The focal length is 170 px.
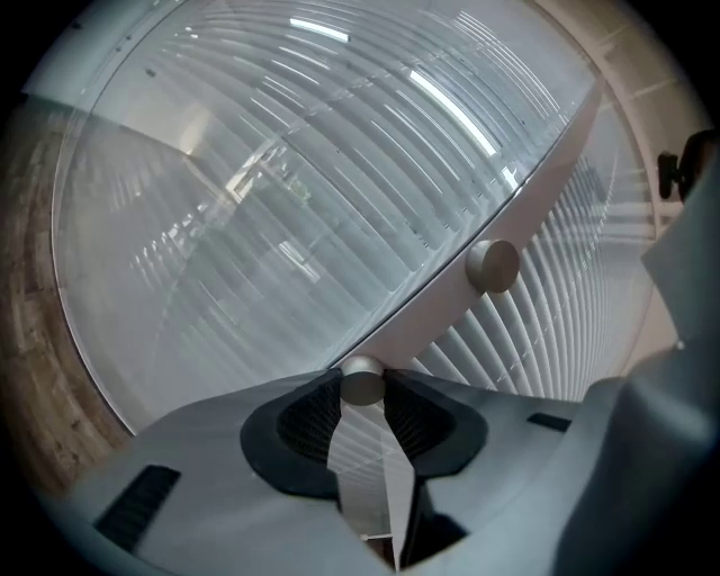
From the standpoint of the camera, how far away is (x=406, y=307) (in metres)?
0.093

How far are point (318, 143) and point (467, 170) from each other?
4.56 inches

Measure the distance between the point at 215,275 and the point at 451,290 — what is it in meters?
0.169

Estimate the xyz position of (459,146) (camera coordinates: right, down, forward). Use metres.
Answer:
(0.080, -0.114, 0.102)

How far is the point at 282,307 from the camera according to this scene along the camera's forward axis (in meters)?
0.118

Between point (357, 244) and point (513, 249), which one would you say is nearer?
point (513, 249)

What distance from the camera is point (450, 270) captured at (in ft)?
0.296

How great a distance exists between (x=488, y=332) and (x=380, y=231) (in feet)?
0.457

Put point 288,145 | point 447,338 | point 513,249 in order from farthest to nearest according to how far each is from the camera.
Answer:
point 447,338 > point 288,145 > point 513,249

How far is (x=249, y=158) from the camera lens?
95 mm

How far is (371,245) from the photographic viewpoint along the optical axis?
11.5 cm

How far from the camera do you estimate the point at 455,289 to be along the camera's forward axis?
0.302 ft

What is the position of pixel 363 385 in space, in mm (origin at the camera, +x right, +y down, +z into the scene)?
(2, 58, 92)

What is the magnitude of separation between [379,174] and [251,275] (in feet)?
0.384

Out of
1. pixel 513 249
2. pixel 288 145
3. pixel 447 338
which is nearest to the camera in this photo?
pixel 513 249

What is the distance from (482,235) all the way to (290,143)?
0.144 metres

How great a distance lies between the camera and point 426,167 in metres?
0.106

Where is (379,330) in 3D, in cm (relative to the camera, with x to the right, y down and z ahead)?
(1.1, 2.6, 10.2)

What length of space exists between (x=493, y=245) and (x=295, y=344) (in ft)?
0.479

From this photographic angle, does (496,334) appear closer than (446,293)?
No

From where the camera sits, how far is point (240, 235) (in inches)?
4.19

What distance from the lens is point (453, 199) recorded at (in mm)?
112
